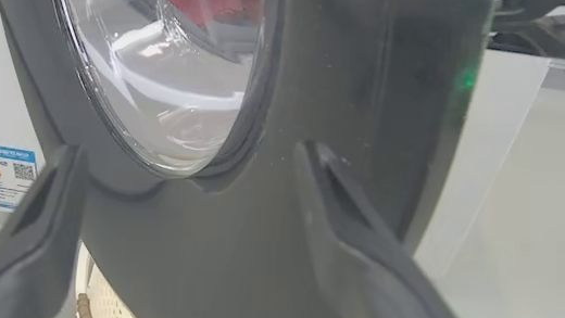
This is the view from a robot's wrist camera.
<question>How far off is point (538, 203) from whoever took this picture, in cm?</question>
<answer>91.5 cm from the camera.</answer>
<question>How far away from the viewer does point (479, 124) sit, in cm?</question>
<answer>54.9 cm or so.</answer>
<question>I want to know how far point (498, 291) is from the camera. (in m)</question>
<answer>I'd estimate 0.749 m.</answer>
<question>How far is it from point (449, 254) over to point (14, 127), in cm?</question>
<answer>The distance is about 51.8 cm.</answer>
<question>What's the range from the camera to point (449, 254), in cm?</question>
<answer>Maybe 67.3 cm.</answer>
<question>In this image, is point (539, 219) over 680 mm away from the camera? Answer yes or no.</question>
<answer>yes</answer>
